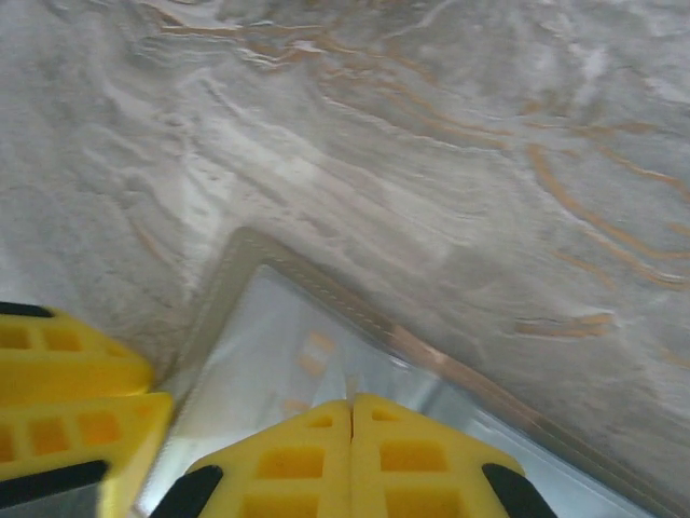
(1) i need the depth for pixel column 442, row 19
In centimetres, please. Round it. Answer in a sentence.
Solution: From the viewpoint of this photo, pixel column 442, row 19 is 13 cm away.
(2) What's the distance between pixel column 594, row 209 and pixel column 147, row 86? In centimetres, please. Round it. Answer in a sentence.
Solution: In the real scene, pixel column 594, row 209 and pixel column 147, row 86 are separated by 15 cm, point to point.
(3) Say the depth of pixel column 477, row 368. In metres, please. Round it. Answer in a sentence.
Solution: Looking through the camera, pixel column 477, row 368 is about 0.12 m away.
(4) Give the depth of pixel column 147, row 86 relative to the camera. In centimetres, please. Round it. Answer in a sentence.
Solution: Pixel column 147, row 86 is at a depth of 15 cm.
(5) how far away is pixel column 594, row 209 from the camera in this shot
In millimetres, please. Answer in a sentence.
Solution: Relative to the camera, pixel column 594, row 209 sits at a depth of 111 mm.
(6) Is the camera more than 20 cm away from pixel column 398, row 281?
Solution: No
